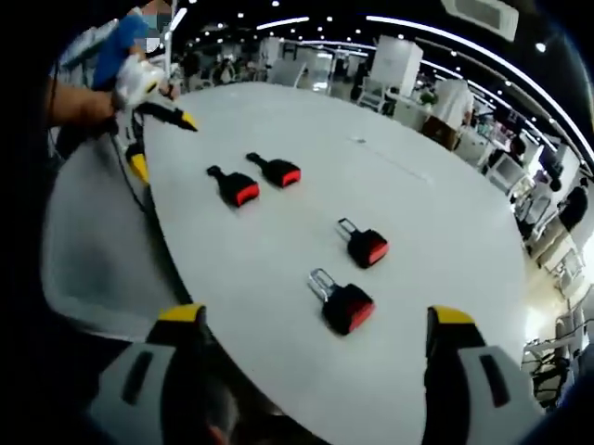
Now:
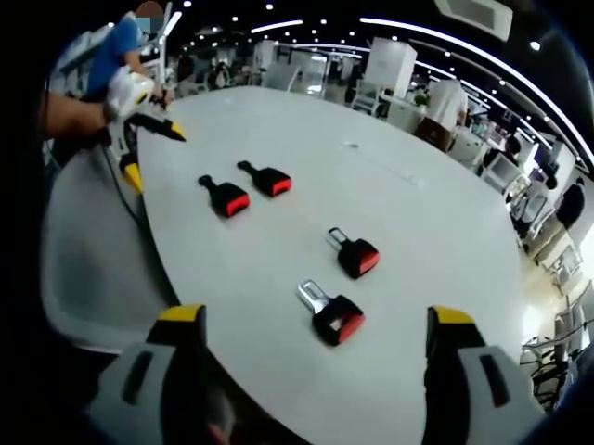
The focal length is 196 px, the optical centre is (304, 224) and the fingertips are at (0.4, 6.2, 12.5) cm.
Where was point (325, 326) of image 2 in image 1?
[335, 315]
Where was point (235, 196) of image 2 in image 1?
[244, 185]
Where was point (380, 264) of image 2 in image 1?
[389, 254]
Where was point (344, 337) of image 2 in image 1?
[355, 326]
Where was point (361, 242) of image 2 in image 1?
[370, 232]
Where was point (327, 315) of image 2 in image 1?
[337, 304]
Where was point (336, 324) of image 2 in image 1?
[346, 312]
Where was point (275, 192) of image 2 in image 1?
[284, 183]
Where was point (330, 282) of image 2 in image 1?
[340, 271]
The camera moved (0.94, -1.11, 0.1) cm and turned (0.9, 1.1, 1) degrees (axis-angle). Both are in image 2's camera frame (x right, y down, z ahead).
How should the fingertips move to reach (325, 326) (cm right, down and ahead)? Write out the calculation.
In image 1: (335, 315)
Lens distortion: small
With the camera's turn undone = (335, 315) rotated by (-0.9, -1.1, -1) degrees = (333, 318)
Parallax in x = 333 − 325 = 8 px, too small to triangulate
Estimated depth ≈ 19.4 cm
Right of the camera ≈ 2.3 cm
Down from the camera ≈ 11.3 cm
Offset = (right, down, depth) − fingertips = (2.3, 11.3, 19.4) − (0.4, 6.2, 12.5) = (1.9, 5.1, 6.9) cm
Between the fingers? no
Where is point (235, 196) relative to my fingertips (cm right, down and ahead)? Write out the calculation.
In image 1: (244, 185)
Lens distortion: small
With the camera's turn undone = (244, 185) rotated by (-0.9, -1.1, -1) degrees = (239, 189)
Parallax in y = 189 − 196 = -7 px, too small to triangulate
Estimated depth ≈ 30.4 cm
Right of the camera ≈ -11.3 cm
Down from the camera ≈ -4.7 cm
Offset = (right, down, depth) − fingertips = (-11.3, -4.7, 30.4) − (0.4, 6.2, 12.5) = (-11.7, -10.9, 17.9) cm
Between the fingers? no
